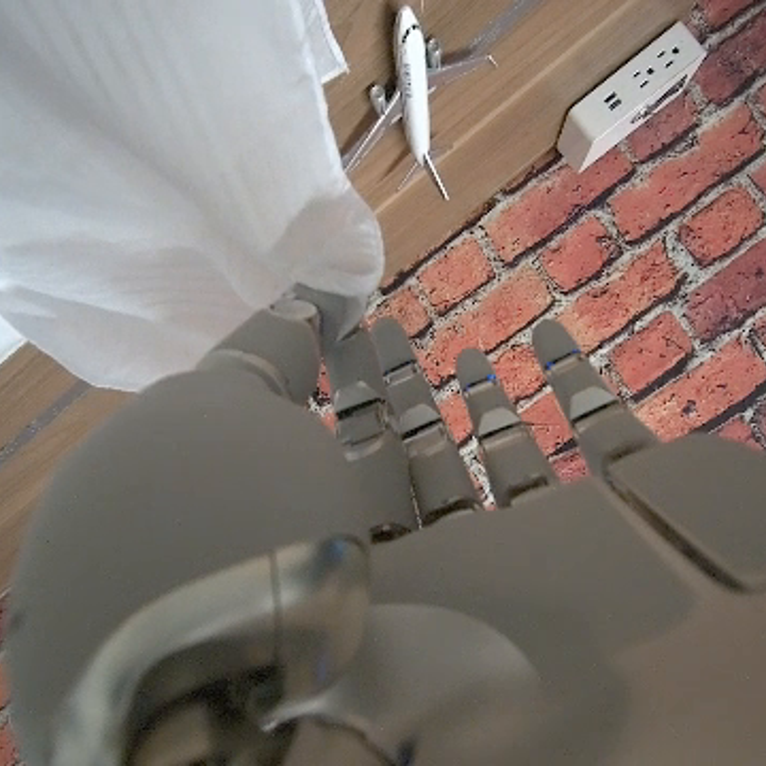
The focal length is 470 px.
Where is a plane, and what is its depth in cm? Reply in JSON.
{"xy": [396, 103], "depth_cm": 30.4}
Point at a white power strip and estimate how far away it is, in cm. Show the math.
Position in the image: (645, 84)
Edge pixels: (611, 74), (646, 117)
Span in the image = sqrt((646 - 611)**2 + (117 - 74)**2) = 55 px
Physical span ~ 5.8 cm
Distance = focal length * physical span / span in the image = 470 * 5.8 / 55 = 49.6 cm
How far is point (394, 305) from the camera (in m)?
0.611
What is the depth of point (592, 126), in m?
0.505
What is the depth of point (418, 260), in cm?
60.6
